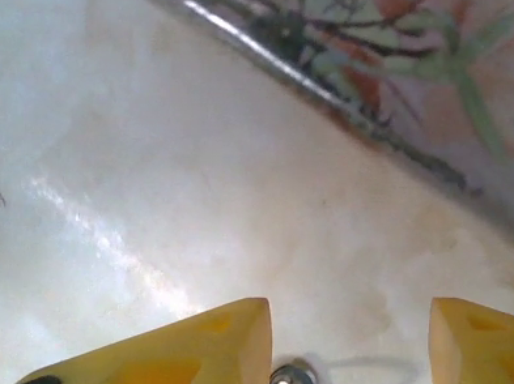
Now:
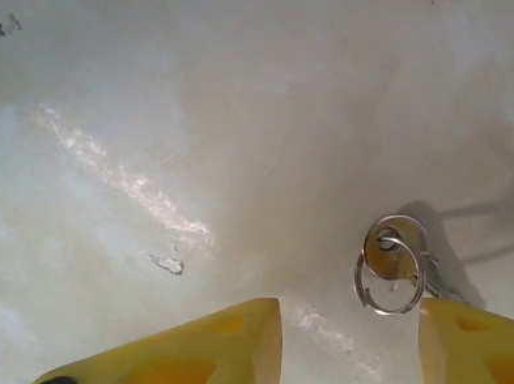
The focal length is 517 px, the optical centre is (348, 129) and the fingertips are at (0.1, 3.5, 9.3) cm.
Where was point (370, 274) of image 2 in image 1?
out of view
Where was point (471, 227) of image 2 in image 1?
[352, 376]
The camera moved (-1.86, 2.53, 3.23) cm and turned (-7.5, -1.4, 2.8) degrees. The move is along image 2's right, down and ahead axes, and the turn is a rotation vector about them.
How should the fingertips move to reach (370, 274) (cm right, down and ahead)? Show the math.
In image 1: out of view, so can't triangulate
Depth: about 11.0 cm
Right of the camera = (x - centre x) * depth / focal length = (370 - 348) * 11.0 / 517 = 0.5 cm
Down from the camera = (y - centre y) * depth / focal length = (274 - 129) * 11.0 / 517 = 3.1 cm
Offset = (right, down, depth) - fingertips = (0.5, 3.1, 11.0) - (0.1, 3.5, 9.3) = (0.4, -0.4, 1.7) cm
Between the fingers? no
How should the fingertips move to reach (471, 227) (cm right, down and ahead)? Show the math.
In image 1: (352, 376)
Lens distortion: small
Without the rotation = (352, 376) rotated by (7.5, 1.4, -2.8) degrees = (374, 297)
Disparity in x = 374 - 471 = -97 px
Pixels from centre = 374 - 348 = 26 px
Depth = (focal length * move right - pixels from centre * move ahead) / disparity = (517 * (-1.86) - 26 * 3.23) / (-97) = (-961.62 - 83.98) / (-97) = -1045.6 / (-97) = 10.8 cm
Right of the camera = (x - centre x) * depth / focal length = (471 - 348) * 10.8 / 517 = 2.6 cm
Down from the camera = (y - centre y) * depth / focal length = (227 - 129) * 10.8 / 517 = 2.0 cm
Offset = (right, down, depth) - fingertips = (2.6, 2.0, 10.8) - (0.1, 3.5, 9.3) = (2.5, -1.5, 1.5) cm
Between the fingers? no
